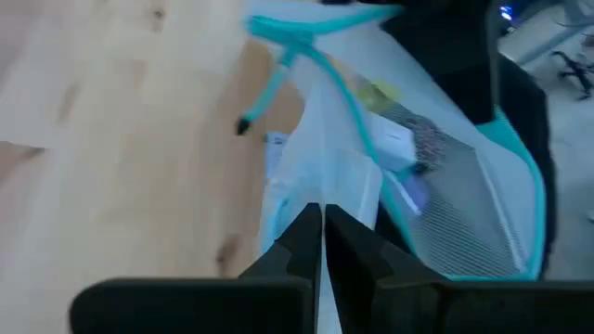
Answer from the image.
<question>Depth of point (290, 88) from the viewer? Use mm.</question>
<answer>356 mm</answer>
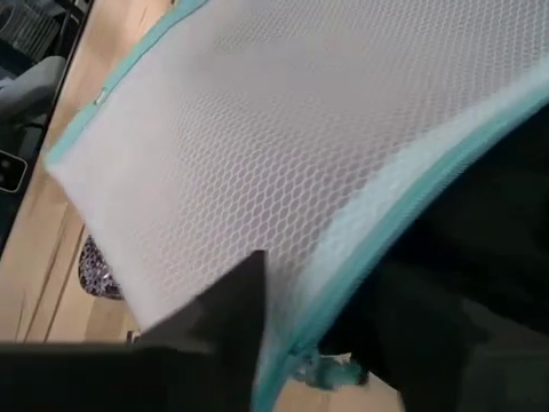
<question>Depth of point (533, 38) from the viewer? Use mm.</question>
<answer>129 mm</answer>
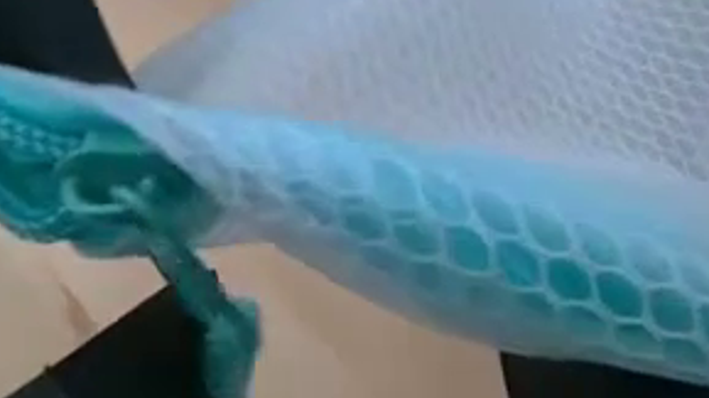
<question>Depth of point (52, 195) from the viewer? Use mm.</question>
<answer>76 mm</answer>
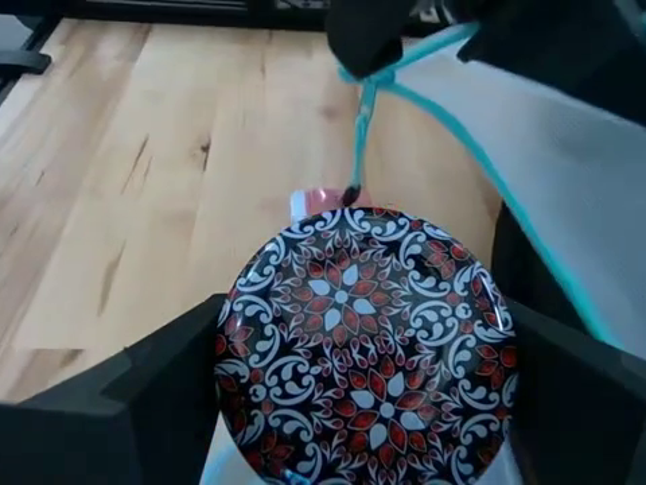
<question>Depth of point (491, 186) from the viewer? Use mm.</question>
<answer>349 mm</answer>
